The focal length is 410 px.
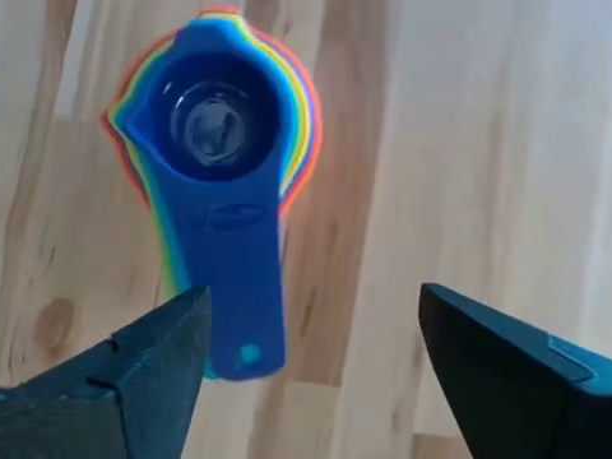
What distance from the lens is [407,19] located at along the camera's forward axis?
9.47 inches

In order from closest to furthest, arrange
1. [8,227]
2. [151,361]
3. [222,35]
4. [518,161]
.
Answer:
1. [151,361]
2. [222,35]
3. [8,227]
4. [518,161]

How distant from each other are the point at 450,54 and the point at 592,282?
0.16 m

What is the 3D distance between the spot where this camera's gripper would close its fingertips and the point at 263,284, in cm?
5.1

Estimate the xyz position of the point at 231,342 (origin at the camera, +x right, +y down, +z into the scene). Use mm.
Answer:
(-29, 44, 159)

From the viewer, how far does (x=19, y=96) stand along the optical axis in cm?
20.7

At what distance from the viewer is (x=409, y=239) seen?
23.5cm

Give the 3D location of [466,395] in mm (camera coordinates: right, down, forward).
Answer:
(33, 34, 87)

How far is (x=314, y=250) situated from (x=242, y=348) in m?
0.08

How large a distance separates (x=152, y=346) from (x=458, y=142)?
21.8 cm

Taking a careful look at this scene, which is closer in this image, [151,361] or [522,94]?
[151,361]

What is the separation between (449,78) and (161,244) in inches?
7.39

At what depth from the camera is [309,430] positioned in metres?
0.22

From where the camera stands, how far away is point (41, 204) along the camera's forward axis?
20.6 cm

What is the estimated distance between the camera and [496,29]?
24.9 centimetres

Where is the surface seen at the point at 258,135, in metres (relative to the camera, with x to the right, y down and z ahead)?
(-0.019, -0.037, 0.161)

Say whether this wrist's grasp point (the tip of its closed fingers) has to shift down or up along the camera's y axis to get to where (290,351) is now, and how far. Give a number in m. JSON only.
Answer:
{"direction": "down", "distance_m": 0.047}

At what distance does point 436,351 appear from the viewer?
0.10 metres

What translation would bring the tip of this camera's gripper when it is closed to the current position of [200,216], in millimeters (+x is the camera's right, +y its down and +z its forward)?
(-43, -24, 40)

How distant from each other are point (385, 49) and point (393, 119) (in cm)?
4.1

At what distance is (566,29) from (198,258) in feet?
0.84

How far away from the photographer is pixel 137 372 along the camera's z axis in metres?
0.06

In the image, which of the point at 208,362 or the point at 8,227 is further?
the point at 8,227

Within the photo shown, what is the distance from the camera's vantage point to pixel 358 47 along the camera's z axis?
0.24m

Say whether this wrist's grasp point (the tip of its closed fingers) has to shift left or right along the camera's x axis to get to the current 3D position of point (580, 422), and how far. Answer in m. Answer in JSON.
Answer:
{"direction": "right", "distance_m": 0.034}

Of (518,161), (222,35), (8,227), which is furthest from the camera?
(518,161)

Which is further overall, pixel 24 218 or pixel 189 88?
pixel 24 218
